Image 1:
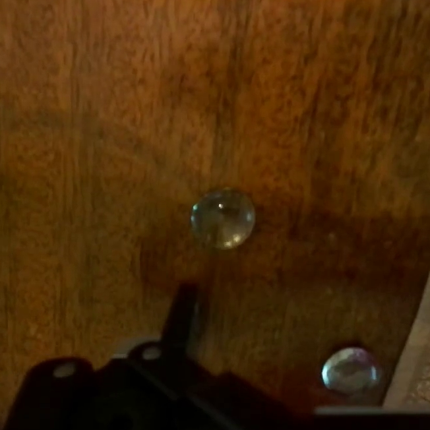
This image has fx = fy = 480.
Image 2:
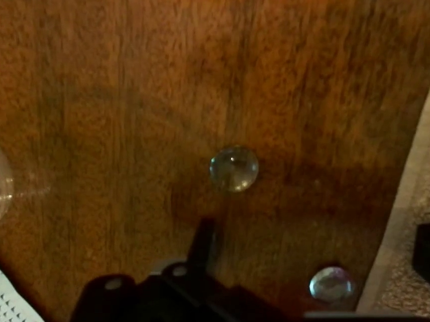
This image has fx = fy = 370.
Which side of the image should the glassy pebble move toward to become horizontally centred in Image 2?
left

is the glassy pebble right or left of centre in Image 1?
right

